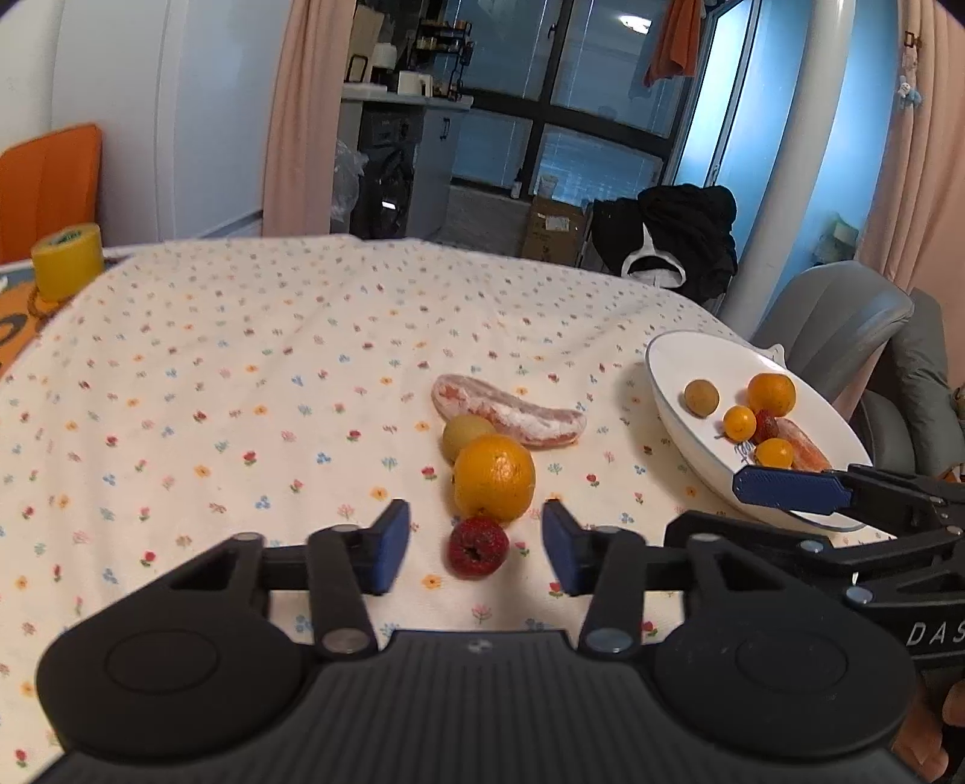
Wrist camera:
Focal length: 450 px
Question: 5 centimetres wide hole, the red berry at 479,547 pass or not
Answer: yes

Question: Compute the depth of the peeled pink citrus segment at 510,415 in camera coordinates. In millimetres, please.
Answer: The depth of the peeled pink citrus segment at 510,415 is 231 millimetres.

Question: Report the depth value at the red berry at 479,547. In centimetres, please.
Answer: In camera coordinates, the red berry at 479,547 has a depth of 16.7 centimetres.

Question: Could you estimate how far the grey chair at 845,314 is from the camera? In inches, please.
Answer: Looking through the camera, the grey chair at 845,314 is about 32.0 inches away.

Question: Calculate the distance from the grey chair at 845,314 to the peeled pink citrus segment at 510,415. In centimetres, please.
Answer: The Euclidean distance from the grey chair at 845,314 to the peeled pink citrus segment at 510,415 measures 108.2 centimetres.

